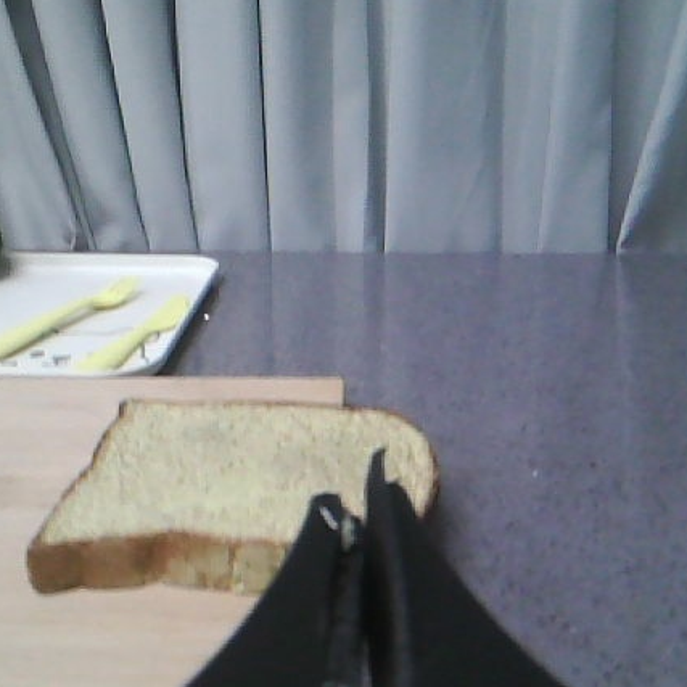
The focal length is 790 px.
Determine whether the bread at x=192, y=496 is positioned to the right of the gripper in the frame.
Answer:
no
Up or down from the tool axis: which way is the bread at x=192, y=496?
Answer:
down
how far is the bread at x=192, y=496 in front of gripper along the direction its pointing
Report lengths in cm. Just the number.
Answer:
16.0
